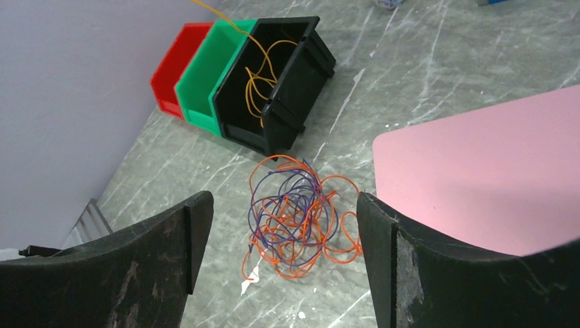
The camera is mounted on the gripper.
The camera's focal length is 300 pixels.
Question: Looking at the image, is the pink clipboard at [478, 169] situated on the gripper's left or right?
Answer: Right

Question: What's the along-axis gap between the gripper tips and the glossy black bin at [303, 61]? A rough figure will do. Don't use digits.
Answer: Twenty-five centimetres

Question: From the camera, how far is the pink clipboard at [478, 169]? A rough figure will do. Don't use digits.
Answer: Twenty-seven centimetres

